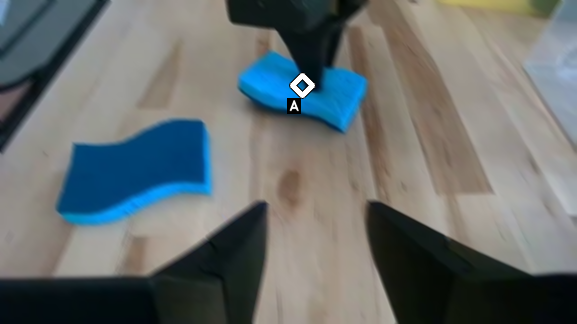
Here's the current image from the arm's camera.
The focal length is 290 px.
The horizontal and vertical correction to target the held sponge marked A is 0.1 in to the left and 1.1 in up.
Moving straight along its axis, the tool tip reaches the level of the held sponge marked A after 6.6 in.
